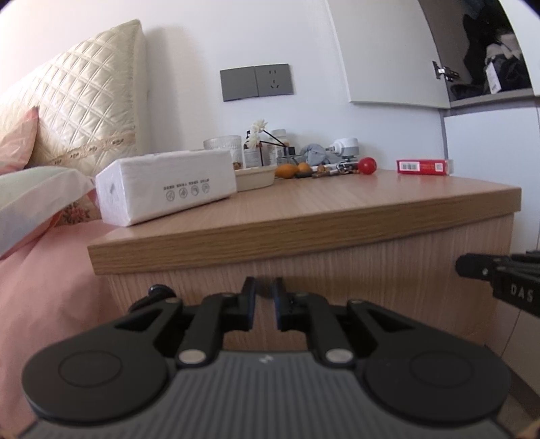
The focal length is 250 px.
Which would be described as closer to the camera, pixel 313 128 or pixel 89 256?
pixel 89 256

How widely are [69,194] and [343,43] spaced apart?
68.9 centimetres

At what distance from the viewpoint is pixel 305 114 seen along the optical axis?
22.63 inches

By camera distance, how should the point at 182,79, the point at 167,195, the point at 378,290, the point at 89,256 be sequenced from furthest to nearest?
1. the point at 182,79
2. the point at 167,195
3. the point at 378,290
4. the point at 89,256

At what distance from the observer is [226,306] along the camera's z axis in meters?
0.099

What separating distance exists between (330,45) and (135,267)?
685mm

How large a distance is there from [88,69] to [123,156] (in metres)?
0.254

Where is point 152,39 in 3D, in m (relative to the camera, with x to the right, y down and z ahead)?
(-0.317, -0.505, 0.486)

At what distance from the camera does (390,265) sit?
171mm

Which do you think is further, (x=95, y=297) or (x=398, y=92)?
(x=398, y=92)

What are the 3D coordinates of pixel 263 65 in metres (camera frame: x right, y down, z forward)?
(-0.011, -0.397, 0.535)

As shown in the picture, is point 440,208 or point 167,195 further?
point 167,195

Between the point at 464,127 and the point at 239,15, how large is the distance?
0.693m

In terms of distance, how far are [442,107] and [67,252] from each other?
92.9cm

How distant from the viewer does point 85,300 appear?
21.4cm

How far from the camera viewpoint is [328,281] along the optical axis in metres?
0.172

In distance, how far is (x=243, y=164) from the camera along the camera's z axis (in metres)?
0.543

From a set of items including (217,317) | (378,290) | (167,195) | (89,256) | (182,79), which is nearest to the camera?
(217,317)

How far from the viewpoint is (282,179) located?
0.470m

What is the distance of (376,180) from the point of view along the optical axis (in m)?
0.287

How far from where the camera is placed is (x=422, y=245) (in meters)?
0.168

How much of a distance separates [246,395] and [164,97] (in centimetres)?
65.7

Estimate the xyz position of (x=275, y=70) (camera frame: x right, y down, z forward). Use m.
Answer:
(0.020, -0.386, 0.541)
